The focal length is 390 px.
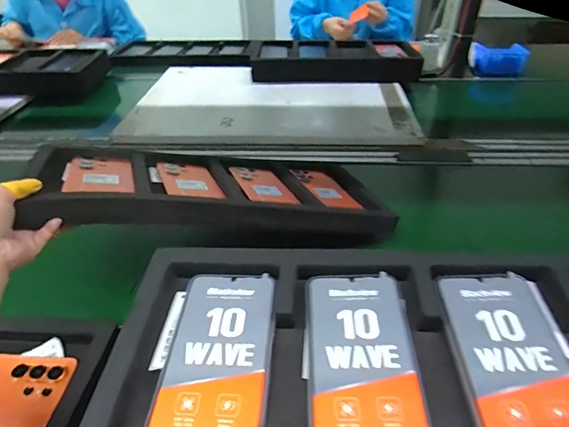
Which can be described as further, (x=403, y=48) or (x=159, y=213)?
(x=403, y=48)

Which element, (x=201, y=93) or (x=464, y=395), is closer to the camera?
(x=464, y=395)

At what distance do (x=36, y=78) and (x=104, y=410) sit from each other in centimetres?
113.0

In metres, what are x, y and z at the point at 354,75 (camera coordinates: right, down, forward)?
(0.200, -0.392, 1.099)

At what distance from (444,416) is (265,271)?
17.6 cm

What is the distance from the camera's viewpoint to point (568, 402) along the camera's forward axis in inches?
9.95

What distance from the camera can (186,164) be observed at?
2.025 ft

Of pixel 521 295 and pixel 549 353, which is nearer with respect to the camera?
pixel 549 353

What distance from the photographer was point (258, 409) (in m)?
0.266

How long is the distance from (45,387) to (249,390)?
275mm

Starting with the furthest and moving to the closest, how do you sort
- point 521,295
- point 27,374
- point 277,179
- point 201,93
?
point 201,93 > point 277,179 > point 27,374 > point 521,295

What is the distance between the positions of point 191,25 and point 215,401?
8.260 feet

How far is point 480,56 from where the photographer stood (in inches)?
45.94

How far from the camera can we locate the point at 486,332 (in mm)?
294

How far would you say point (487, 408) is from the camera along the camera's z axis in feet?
0.835

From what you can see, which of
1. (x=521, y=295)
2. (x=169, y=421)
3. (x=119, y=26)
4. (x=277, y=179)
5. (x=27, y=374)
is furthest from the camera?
(x=119, y=26)

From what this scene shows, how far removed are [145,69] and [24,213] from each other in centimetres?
107.6

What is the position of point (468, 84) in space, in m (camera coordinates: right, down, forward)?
(0.538, -0.378, 1.116)

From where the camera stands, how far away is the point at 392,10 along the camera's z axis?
1406mm

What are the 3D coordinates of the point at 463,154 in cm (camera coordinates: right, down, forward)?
(37.3, -12.3, 79.4)

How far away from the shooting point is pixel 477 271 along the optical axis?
33.3cm

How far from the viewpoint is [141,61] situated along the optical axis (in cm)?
133.6

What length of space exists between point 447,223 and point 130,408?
49.9 centimetres
